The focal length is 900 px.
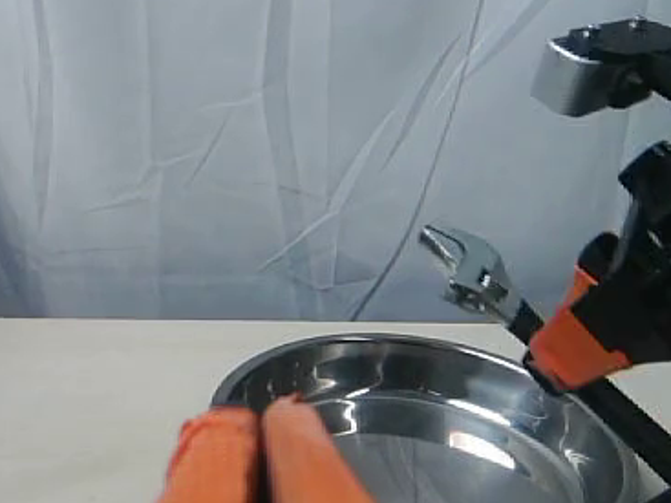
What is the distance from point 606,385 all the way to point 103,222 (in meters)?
0.449

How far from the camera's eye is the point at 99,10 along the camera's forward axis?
0.638 m

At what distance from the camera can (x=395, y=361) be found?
54.8cm

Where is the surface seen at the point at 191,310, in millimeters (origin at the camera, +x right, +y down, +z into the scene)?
(-121, 49, 745)

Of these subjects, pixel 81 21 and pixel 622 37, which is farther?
pixel 81 21

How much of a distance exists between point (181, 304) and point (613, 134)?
0.368 m

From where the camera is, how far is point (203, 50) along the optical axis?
658 millimetres

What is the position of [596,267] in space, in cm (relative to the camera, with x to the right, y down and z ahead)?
(9.3, 0.6, 33.5)

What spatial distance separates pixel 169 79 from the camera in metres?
0.664

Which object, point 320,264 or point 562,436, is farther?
point 320,264

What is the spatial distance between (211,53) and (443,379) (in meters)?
0.295

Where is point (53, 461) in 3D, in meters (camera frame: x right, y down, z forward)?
(-0.154, 0.115, 0.484)

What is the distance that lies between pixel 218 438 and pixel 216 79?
59.0cm

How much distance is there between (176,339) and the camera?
0.638 m

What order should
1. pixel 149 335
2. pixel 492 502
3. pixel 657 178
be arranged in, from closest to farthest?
pixel 657 178, pixel 492 502, pixel 149 335

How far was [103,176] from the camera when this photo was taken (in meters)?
0.689

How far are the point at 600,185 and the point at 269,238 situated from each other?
0.266m

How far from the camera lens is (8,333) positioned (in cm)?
62.2

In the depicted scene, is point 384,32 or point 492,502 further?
point 384,32

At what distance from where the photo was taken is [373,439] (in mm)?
516

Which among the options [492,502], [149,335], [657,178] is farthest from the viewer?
[149,335]

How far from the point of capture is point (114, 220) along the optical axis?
70.4cm

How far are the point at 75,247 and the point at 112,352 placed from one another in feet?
0.443
